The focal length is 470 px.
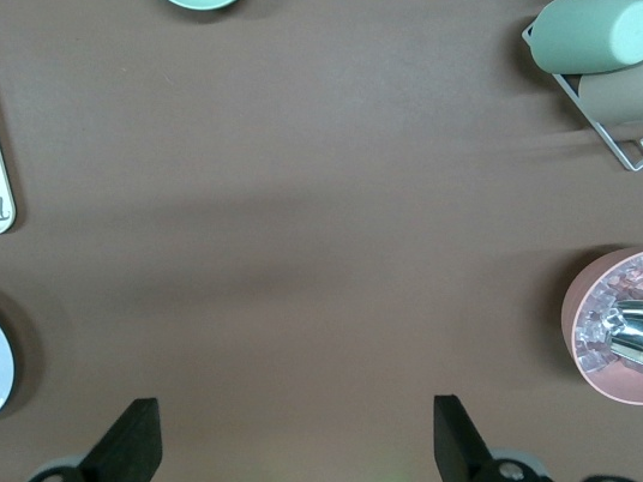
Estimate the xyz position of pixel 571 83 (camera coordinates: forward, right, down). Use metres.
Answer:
(0.543, 0.299, -0.189)

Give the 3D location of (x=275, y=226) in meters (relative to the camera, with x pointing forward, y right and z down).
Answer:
(0.601, -0.059, -0.020)

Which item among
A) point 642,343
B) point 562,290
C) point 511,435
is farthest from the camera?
point 511,435

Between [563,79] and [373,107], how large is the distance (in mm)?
227

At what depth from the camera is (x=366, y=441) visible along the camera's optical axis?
67.3cm

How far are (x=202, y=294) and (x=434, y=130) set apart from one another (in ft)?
1.212

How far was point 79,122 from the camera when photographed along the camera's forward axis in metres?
0.576

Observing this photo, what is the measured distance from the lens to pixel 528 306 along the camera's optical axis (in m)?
0.621

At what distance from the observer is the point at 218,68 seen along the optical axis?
0.558 metres

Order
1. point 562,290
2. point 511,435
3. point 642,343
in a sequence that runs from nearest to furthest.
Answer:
point 642,343
point 562,290
point 511,435

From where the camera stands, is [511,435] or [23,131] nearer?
[23,131]

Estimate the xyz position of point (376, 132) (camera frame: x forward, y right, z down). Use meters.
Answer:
(0.572, 0.067, -0.134)

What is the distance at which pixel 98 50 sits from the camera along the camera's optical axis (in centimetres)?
55.5

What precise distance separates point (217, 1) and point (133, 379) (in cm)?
50.6

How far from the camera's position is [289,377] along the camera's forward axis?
2.136ft

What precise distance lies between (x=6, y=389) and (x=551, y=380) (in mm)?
744

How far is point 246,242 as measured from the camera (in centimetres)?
60.7

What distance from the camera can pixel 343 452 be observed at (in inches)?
26.68

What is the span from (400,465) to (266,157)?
483mm

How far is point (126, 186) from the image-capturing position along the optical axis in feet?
1.947

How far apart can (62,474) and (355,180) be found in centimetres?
50.7

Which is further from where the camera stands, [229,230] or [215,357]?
[215,357]

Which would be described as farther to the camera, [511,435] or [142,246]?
[511,435]
